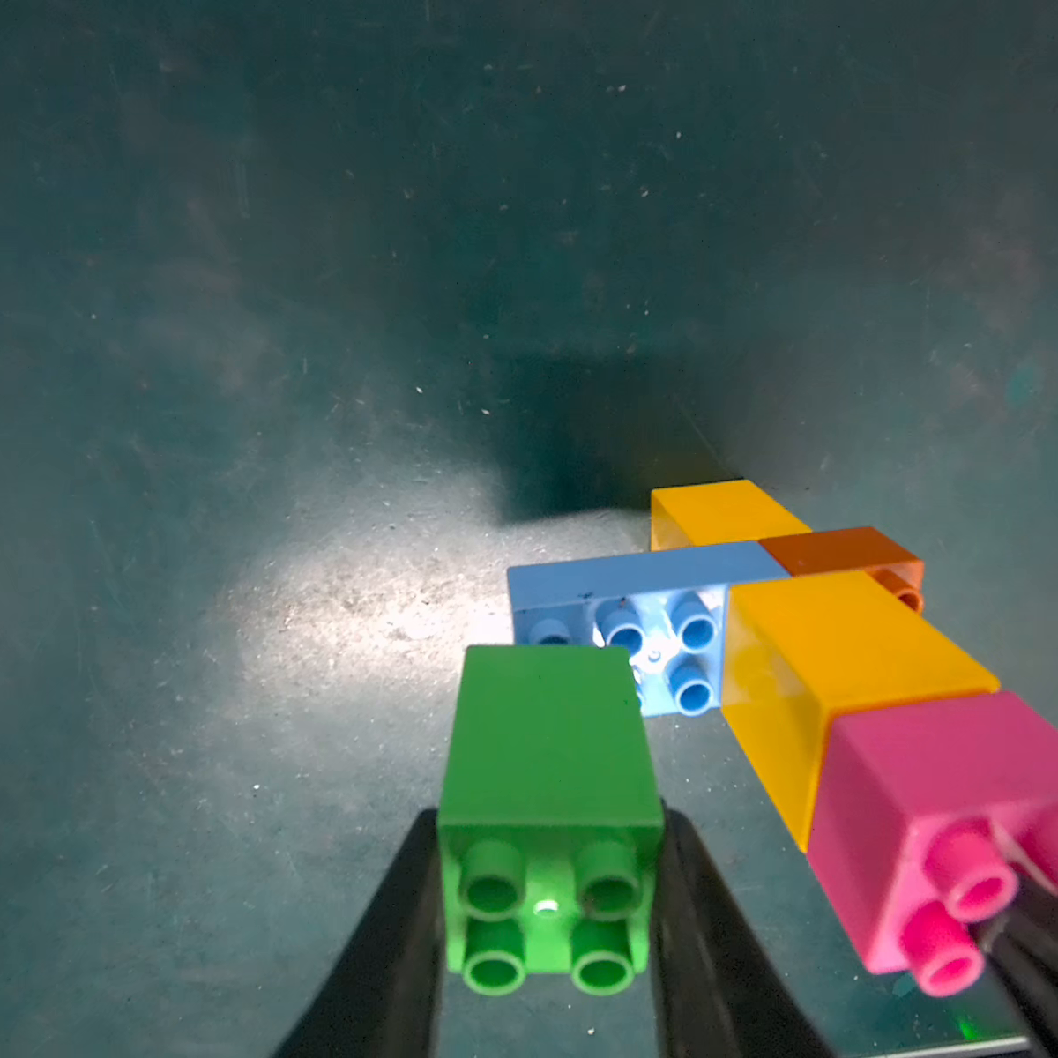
(1) Which way should the yellow brick seen at (827, 648) slide to reach the nearer side edge of the photo, left or right?
Solution: right
(2) Suppose I flip the picture like a mirror. Where does the pink brick seen at (956, 791) land relative to the green brick seen at (550, 817): right or left?
Solution: left
(3) Suppose two copies of the yellow brick seen at (827, 648) slid sideways at the same speed in opposite directions. Which way, right or left, is the one that exits the photo last going?
Solution: left
(4) If the image's left-right axis were reversed, which side of the pink brick seen at (956, 791) would the green brick seen at (550, 817) be on: right or left?
Solution: right
